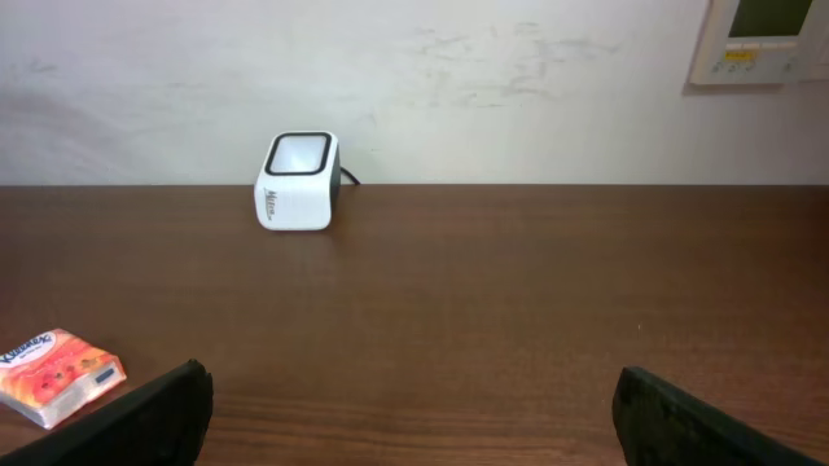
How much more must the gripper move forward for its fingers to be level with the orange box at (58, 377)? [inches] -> 5.6 inches
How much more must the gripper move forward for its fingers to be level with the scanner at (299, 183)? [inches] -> 15.5 inches
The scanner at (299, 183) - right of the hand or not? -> nope
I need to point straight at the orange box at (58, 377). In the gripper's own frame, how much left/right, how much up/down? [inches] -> left 9.5 inches, down 5.4 inches
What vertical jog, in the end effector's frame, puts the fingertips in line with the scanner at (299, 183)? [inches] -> down 3.1 inches
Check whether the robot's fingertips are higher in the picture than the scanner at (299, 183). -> nope
